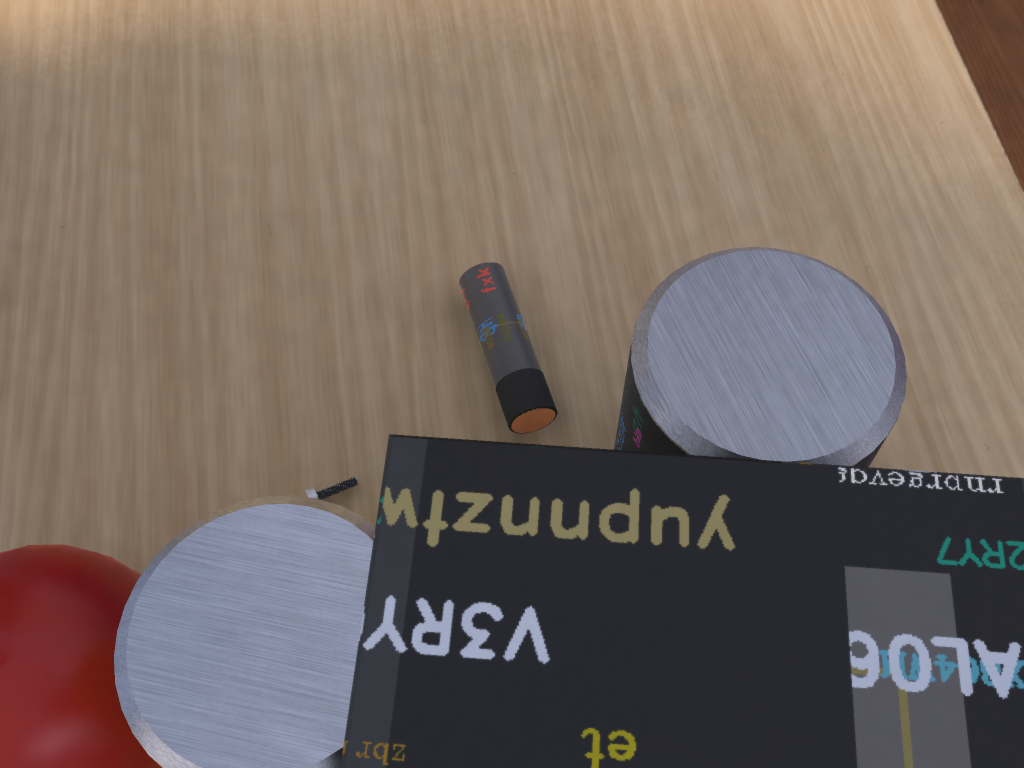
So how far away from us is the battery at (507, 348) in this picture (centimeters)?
About 42.3 cm from the camera.

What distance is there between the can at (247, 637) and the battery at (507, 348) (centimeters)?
Roughly 17.4 cm.

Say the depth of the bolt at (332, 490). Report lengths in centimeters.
41.0 cm.

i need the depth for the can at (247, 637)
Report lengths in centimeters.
I'd estimate 27.7 cm.

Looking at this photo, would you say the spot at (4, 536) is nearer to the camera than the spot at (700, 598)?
No.

